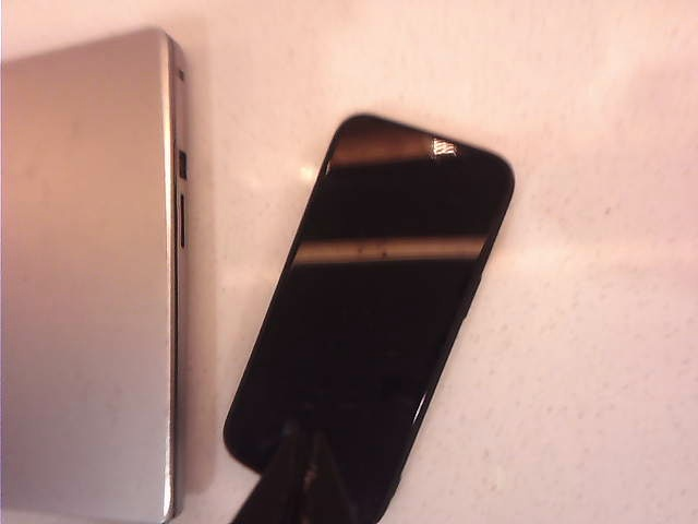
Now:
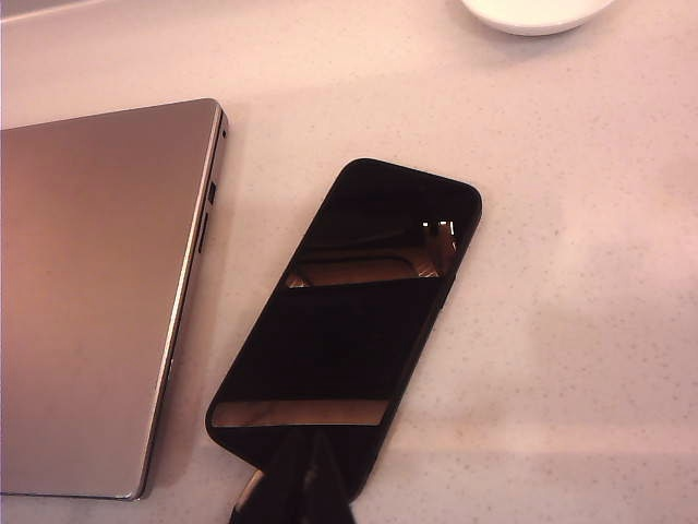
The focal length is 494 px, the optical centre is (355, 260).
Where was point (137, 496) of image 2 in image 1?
[170, 518]
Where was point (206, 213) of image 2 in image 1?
[181, 195]
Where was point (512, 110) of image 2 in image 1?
[557, 22]
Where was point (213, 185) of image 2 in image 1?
[181, 154]
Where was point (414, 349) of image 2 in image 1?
[435, 368]
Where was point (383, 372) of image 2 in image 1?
[402, 394]
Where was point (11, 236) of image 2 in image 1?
out of view
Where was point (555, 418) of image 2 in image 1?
[590, 440]
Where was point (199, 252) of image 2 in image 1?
[182, 247]
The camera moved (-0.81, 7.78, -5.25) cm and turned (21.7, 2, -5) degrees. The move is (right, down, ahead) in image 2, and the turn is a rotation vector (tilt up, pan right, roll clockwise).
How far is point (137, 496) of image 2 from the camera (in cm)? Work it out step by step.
Same point in image 1: (170, 518)
Lens distortion: small
Corrected for the turn = (170, 518) rotated by (-21.7, -2, 5) degrees = (40, 814)
Parallax in y = 814 - 496 = 318 px
Pixels from centre = 814 - 260 = 554 px
Depth = (focal length * move down - pixels from centre * move ahead) / parallax = (494 * 7.78 - 554 * (-5.25)) / 318 = (3843.32 - (-2908.5)) / 318 = 6751.82 / 318 = 21.2 cm
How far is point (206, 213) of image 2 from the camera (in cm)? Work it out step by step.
Same point in image 1: (181, 195)
Lens distortion: small
Corrected for the turn = (181, 195) rotated by (-21.7, -2, 5) degrees = (156, 369)
Parallax in y = 369 - 213 = 156 px
Pixels from centre = 369 - 260 = 109 px
Depth = (focal length * move down - pixels from centre * move ahead) / parallax = (494 * 7.78 - 109 * (-5.25)) / 156 = (3843.32 - (-572.25)) / 156 = 4415.57 / 156 = 28.3 cm
